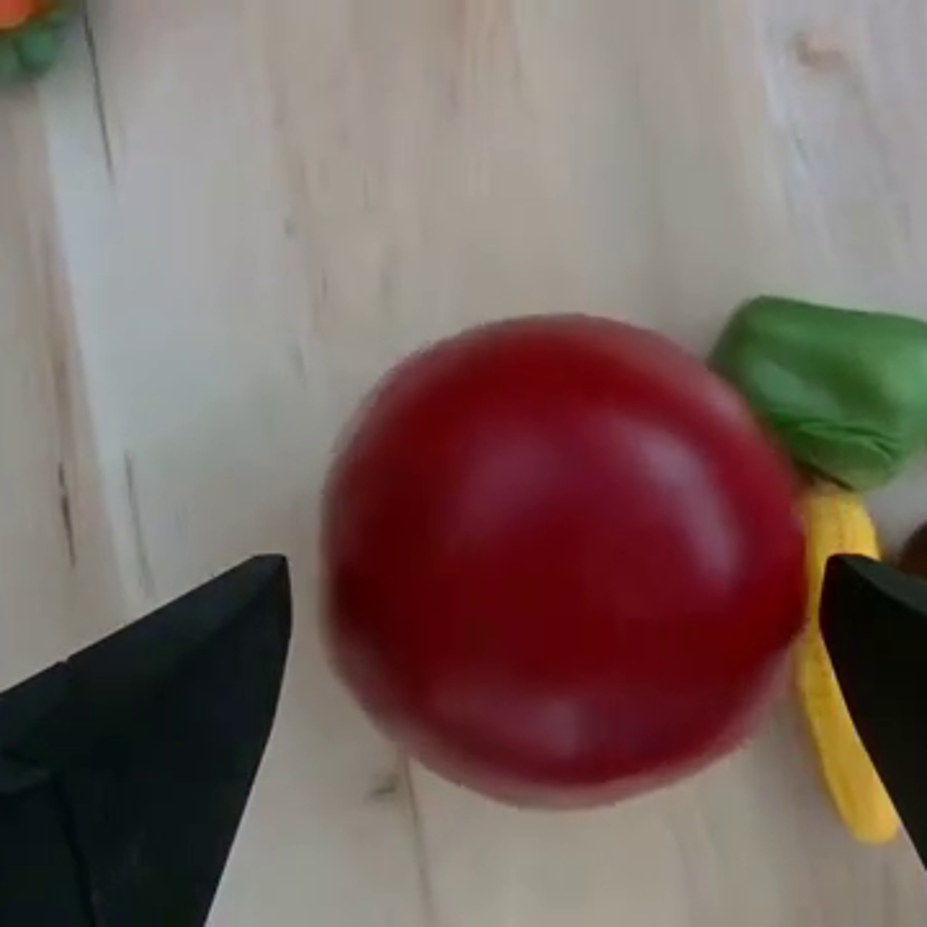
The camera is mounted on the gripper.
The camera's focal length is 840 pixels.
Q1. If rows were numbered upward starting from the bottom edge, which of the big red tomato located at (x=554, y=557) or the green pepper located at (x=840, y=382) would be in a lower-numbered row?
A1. the big red tomato

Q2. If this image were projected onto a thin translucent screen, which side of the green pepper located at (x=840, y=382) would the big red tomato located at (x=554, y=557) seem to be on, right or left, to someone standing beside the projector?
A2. left

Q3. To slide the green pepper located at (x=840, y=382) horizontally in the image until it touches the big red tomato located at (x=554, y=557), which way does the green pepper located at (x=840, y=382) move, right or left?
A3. left

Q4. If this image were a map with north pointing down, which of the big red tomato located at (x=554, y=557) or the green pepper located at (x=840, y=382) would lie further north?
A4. the big red tomato

